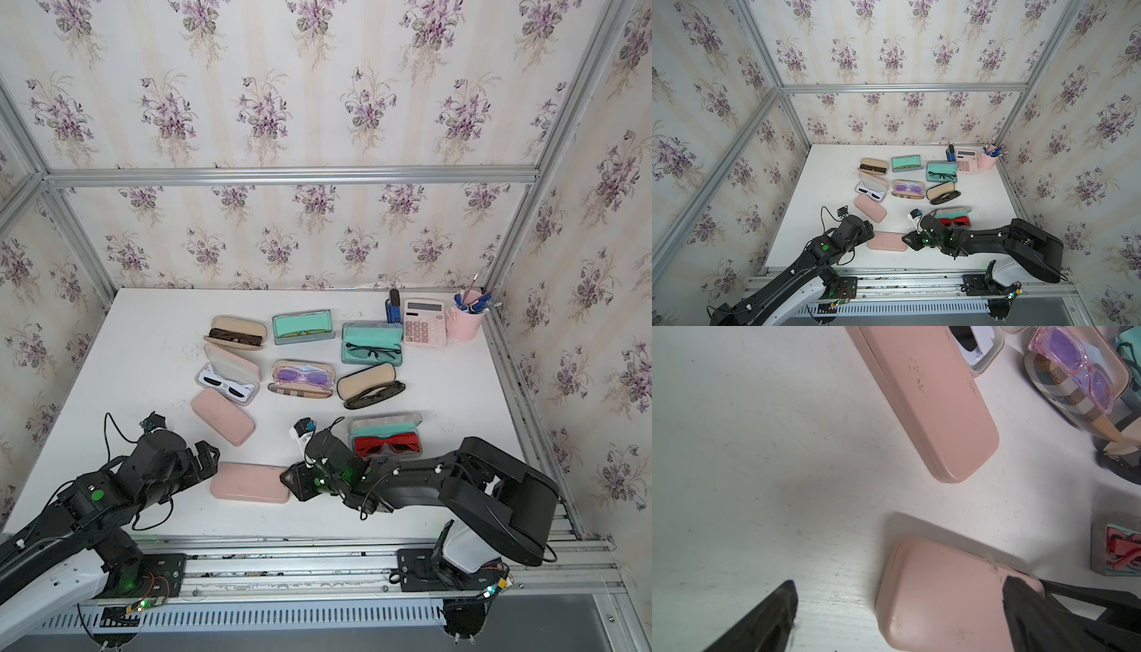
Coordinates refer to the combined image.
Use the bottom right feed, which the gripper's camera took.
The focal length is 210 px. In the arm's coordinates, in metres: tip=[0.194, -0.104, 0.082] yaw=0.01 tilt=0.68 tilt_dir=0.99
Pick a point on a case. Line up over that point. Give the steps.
Case: at (945, 597)
Going straight down, the gripper lands at: (863, 546)
Gap right in the picture ≈ 0.056 m
Gap up in the picture ≈ -0.036 m
Picture right, in the arm's axes = (cos(yaw), sin(yaw)) = (cos(0.01), sin(0.01)) = (1.000, 0.010)
Picture up, in the arm's axes = (-sin(yaw), cos(yaw)) = (-0.010, 1.000)
Move = gap right · picture right + gap up · picture up = 0.056 · (1.000, 0.010) + (-0.036) · (-0.010, 1.000) = (0.056, -0.035) m
Goal = tip + move = (0.194, -0.104) + (0.056, -0.035) = (0.250, -0.139) m
Length of the move = √(0.056² + (-0.035)²) = 0.066 m
Lined up to begin with (within 0.02 m)? 0.066 ≥ 0.02, so no
